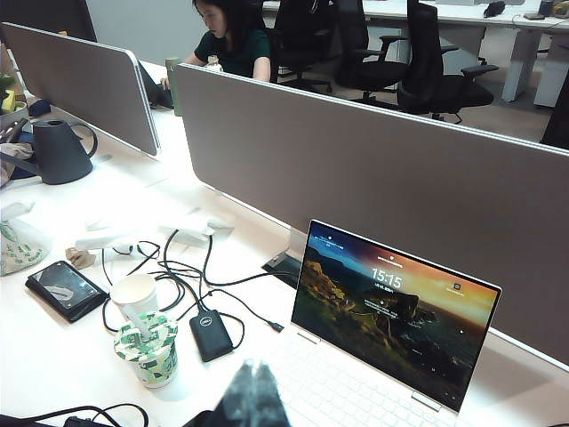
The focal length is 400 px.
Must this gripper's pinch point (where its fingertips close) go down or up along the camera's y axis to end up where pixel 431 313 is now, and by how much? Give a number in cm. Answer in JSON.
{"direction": "down", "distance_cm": 10.8}

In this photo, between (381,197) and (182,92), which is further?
(182,92)

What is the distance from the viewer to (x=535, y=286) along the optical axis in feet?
1.954

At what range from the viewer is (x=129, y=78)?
1.188m

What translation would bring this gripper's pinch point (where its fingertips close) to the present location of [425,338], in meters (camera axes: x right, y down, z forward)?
(0.207, 0.147, 0.496)

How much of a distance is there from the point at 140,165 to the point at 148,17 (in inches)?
116.02

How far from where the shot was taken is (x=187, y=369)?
66.7 centimetres

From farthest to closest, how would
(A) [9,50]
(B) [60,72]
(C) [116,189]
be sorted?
(A) [9,50] → (B) [60,72] → (C) [116,189]

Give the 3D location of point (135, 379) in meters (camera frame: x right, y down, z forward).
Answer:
(-0.249, 0.270, 0.656)

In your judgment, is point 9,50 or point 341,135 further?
point 9,50

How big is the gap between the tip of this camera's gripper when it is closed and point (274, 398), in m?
0.568

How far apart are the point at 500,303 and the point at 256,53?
1.589m

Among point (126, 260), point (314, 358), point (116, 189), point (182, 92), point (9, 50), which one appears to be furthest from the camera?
point (9, 50)

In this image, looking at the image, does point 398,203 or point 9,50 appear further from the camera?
point 9,50

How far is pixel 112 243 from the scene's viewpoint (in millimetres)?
912

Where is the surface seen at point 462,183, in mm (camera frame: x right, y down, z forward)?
(256, -42, 601)

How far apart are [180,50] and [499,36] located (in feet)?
9.791

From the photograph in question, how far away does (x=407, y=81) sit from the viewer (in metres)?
2.847

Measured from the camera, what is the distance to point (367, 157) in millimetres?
701

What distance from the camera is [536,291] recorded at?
59.8 cm

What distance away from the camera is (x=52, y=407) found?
617mm

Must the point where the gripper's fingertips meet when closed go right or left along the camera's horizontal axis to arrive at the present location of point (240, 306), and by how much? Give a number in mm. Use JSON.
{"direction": "left", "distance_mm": 86}

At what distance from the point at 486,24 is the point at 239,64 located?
232.0 cm

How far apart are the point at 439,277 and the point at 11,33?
1.997 meters

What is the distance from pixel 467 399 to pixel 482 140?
378 millimetres

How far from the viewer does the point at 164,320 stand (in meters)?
0.633

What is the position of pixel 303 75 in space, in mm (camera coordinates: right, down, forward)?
(138, -1358, 4019)
